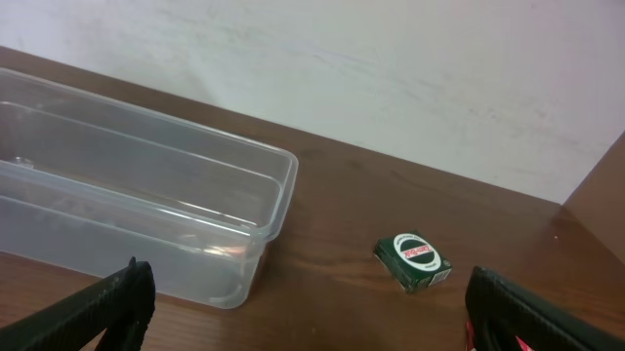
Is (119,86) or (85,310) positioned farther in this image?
(119,86)

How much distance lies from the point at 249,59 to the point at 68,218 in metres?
0.412

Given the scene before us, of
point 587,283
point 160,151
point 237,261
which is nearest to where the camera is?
point 237,261

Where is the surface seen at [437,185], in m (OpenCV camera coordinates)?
(0.231, 0.021, 0.574)

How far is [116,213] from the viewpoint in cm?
21.0

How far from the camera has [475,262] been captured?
1.353 feet

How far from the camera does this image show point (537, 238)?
20.17 inches

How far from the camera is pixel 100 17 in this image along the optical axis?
53.7 centimetres

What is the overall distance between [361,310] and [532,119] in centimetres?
50.5

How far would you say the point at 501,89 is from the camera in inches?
21.67

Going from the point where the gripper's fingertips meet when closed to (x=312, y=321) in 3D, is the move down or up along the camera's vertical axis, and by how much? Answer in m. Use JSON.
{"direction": "down", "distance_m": 0.094}

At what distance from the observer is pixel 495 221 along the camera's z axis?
20.51 inches

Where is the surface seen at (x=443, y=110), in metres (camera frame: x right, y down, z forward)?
(0.245, -0.116, 0.576)

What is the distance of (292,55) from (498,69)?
0.353 metres

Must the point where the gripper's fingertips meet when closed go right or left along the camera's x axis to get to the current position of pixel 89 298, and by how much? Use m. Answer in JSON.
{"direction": "left", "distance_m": 0.050}

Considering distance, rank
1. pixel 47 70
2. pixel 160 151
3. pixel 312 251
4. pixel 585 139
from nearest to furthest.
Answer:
pixel 160 151 → pixel 312 251 → pixel 47 70 → pixel 585 139

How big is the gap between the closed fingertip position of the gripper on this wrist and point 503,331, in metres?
0.052

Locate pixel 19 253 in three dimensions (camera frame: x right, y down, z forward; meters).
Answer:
(-0.232, 0.064, 0.251)

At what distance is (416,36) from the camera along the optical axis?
518mm

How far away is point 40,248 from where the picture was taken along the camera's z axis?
0.244m

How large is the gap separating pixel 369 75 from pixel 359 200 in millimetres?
232

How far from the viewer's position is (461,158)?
622 mm

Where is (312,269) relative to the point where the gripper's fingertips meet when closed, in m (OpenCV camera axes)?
(0.004, 0.064, 0.232)

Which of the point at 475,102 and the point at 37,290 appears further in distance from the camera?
the point at 475,102

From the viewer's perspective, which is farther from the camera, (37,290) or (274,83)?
(274,83)

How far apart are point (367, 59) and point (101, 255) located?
475mm

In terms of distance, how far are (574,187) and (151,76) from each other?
0.859 meters
